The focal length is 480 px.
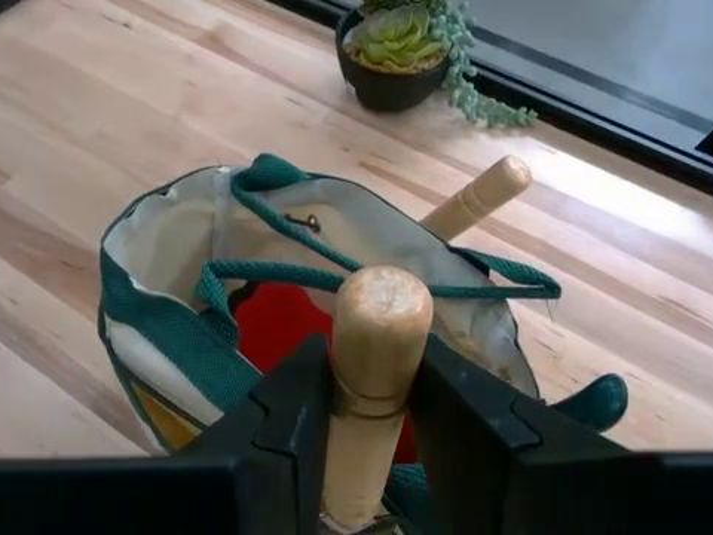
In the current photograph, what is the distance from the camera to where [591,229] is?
0.40 m

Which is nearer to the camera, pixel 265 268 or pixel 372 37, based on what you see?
pixel 265 268

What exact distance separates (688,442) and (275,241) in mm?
298

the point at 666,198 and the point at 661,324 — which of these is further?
the point at 666,198

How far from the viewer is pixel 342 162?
1.349 ft

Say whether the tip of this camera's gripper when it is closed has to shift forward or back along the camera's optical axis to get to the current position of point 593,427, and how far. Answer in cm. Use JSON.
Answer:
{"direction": "forward", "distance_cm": 4.6}

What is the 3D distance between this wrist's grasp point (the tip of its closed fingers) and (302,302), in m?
0.15

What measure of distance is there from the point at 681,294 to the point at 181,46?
485mm

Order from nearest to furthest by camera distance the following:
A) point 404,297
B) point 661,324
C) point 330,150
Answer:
point 404,297 → point 661,324 → point 330,150

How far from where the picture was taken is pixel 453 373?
83 mm

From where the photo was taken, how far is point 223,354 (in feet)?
0.61

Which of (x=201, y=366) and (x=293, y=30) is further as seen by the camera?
(x=293, y=30)

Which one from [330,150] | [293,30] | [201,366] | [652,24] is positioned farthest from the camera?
[652,24]

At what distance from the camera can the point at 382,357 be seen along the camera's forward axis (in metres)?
0.09

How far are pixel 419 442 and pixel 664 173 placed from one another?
438mm

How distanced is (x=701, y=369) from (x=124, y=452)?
15.38 inches

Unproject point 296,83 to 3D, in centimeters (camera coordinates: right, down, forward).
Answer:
(-5.7, -17.2, 44.9)

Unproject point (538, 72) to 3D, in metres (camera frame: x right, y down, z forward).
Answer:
(0.650, -0.702, 1.765)

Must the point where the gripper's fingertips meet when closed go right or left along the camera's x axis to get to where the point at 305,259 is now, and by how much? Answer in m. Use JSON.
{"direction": "left", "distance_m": 0.029}

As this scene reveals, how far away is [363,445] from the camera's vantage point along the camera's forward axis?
3.95 inches

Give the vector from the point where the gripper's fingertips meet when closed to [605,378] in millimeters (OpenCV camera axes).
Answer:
(74, 16, 47)

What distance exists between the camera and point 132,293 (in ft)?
0.61

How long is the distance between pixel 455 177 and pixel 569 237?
10.3cm

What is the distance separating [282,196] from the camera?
0.759ft

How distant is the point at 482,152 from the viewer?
1.408ft

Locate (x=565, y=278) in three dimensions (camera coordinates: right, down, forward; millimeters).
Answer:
(158, 8, 375)

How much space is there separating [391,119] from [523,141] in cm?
11.9
